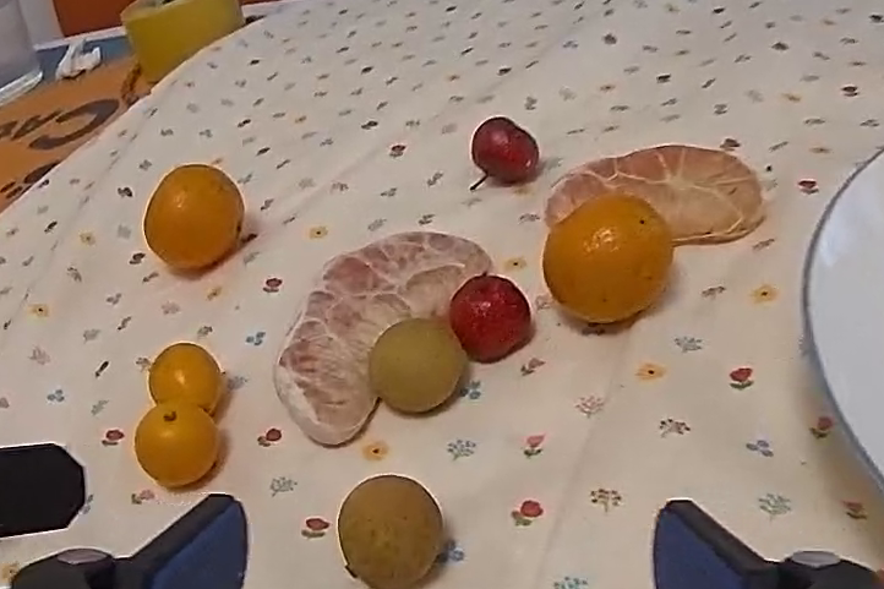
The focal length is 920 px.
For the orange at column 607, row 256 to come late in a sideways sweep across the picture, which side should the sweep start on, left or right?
left
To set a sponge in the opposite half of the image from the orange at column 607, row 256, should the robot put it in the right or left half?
left
